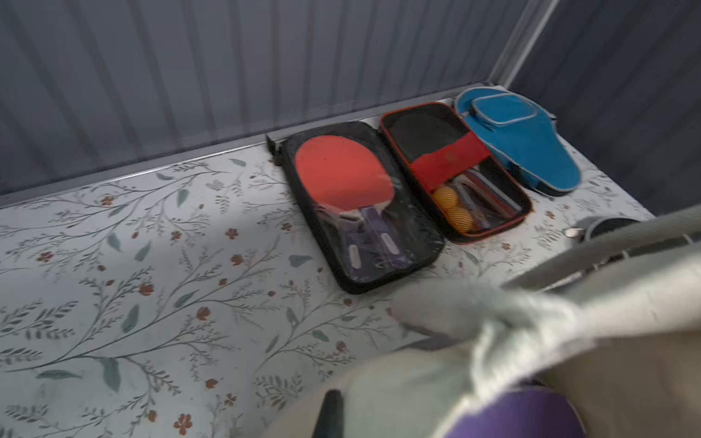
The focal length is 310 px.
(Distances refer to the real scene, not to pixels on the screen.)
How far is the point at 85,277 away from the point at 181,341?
141mm

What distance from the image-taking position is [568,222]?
1.822 feet

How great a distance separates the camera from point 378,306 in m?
0.40

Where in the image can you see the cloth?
(669, 337)

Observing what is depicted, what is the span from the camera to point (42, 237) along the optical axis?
1.229 ft

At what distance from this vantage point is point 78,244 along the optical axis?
0.38 m

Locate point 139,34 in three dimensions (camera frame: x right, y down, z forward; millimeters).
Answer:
(-253, -206, 374)

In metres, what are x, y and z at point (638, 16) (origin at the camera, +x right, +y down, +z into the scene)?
(0.514, -0.338, 0.586)

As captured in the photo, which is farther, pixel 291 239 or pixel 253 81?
pixel 253 81

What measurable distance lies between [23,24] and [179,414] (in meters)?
0.41

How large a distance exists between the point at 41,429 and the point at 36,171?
1.048 ft

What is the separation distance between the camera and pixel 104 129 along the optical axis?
42.7cm

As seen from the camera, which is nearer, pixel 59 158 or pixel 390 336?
pixel 390 336

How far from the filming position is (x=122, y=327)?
0.34m

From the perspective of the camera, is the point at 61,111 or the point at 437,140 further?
the point at 437,140

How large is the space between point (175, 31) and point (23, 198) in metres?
0.29

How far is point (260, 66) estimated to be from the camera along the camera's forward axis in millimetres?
477

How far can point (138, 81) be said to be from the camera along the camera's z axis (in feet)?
1.34
